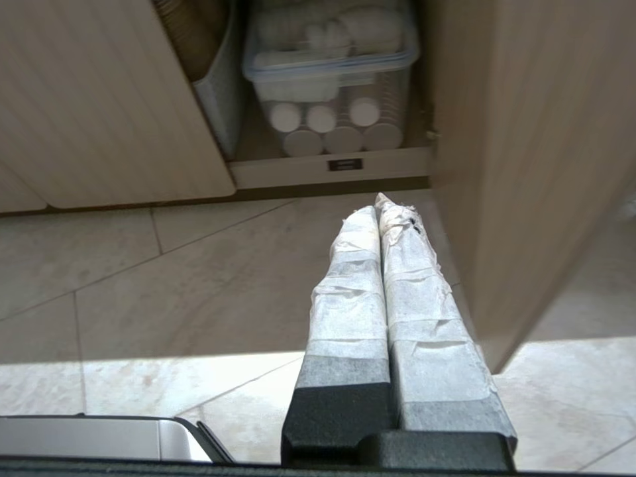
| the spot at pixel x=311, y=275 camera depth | 0.826 metres |
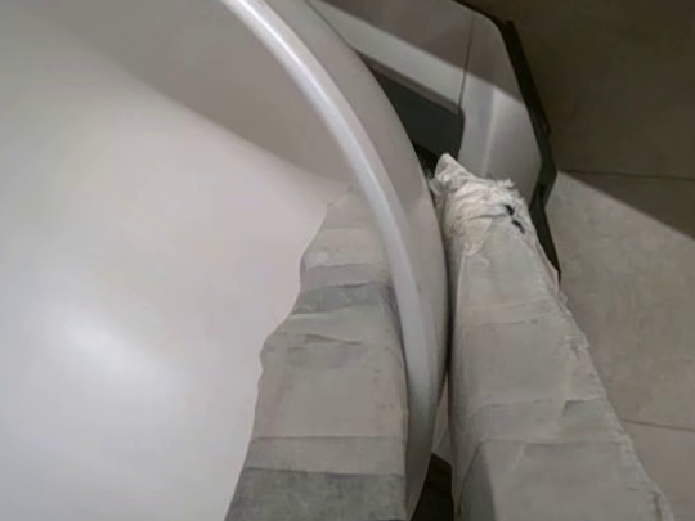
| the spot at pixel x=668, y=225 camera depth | 1.036 metres |
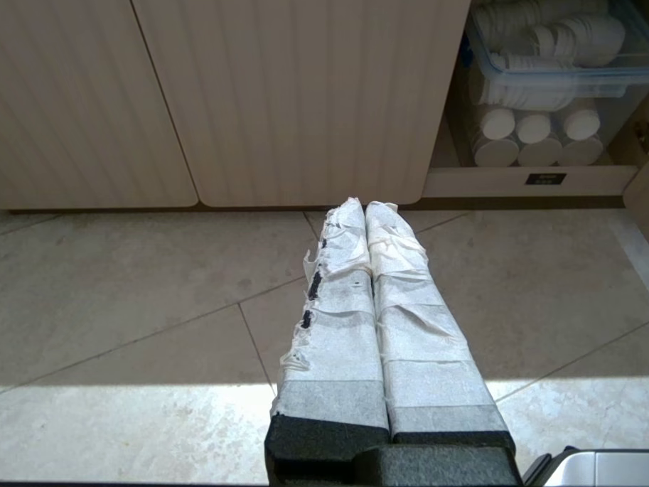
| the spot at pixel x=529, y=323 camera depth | 0.790 metres |
